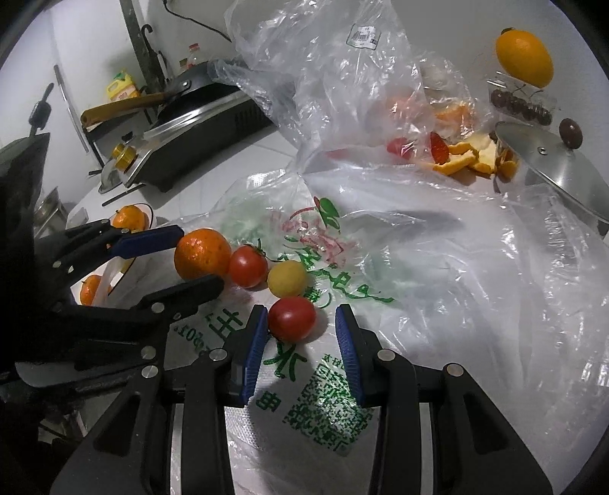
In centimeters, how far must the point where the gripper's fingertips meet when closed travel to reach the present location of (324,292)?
2.7

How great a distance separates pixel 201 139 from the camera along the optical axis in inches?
12.20

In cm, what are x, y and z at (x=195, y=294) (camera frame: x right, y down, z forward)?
(-6.0, 2.6, 12.3)

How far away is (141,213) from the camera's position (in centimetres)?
23.0

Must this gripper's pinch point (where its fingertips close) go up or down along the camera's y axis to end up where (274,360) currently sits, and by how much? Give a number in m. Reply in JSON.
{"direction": "down", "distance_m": 0.029}

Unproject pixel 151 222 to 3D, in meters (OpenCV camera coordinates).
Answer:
(-0.156, -0.028, 0.208)

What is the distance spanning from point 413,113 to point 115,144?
1.373 m

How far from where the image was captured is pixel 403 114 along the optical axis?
18.3cm

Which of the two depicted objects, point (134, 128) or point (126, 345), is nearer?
point (126, 345)

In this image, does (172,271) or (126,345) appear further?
(172,271)

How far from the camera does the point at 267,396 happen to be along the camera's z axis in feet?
0.371

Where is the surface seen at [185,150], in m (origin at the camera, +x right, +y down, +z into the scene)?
(-0.173, -0.149, 0.300)

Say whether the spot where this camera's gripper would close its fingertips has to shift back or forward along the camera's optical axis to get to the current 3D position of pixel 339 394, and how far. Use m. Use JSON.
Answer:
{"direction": "back", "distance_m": 0.022}

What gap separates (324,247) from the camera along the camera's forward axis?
15.5 centimetres

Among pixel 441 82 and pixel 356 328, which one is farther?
pixel 441 82

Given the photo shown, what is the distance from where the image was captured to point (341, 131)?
20.7 centimetres

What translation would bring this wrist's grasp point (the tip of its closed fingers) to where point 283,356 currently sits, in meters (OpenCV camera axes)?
(-0.011, 0.027, -0.001)

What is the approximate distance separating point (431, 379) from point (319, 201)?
0.124 meters

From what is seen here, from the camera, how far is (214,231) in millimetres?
164

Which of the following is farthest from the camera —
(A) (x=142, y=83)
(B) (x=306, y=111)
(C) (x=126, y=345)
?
(A) (x=142, y=83)

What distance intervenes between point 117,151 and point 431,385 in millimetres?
611

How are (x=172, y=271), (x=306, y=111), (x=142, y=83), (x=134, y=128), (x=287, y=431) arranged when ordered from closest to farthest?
1. (x=287, y=431)
2. (x=172, y=271)
3. (x=306, y=111)
4. (x=142, y=83)
5. (x=134, y=128)

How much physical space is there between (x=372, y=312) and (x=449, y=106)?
0.267 meters

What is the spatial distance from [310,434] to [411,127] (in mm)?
256

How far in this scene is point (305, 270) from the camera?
0.149 metres

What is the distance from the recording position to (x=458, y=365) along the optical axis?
0.064 metres

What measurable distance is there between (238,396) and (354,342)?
0.160 feet
